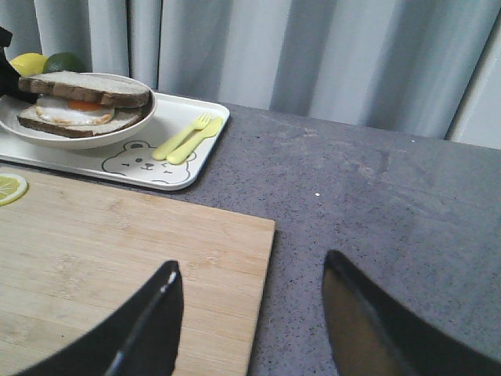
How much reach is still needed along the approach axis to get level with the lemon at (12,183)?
0.291 metres

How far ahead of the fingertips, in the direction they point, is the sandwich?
0.387 metres

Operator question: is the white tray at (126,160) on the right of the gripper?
no

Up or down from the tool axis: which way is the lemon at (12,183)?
down

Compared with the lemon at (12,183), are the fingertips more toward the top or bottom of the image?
bottom

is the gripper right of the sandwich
yes

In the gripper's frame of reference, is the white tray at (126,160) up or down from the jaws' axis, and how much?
0.087 metres down

